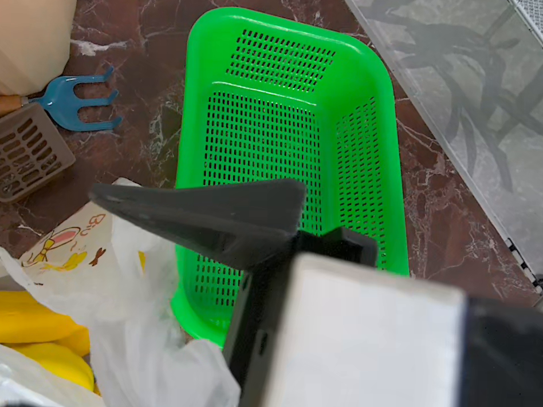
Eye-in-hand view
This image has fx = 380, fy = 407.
**I want the one farther from the camera, the surface at (237, 247) or the surface at (436, 106).**
surface at (436, 106)

**How far off is the surface at (378, 35) from the surface at (129, 39)? Report lengths in cm. Digits only.**
46.4

**Depth reading at the surface at (503, 229)? Report lengths in cm. Digits only.**
73.4

**how far away is the surface at (237, 247) from the surface at (436, 106)
Report lengths in cm. Digits only.**
69.6

**What distance separates the surface at (378, 35) from the camera? Report lengths in cm. Digits only.**
76.9

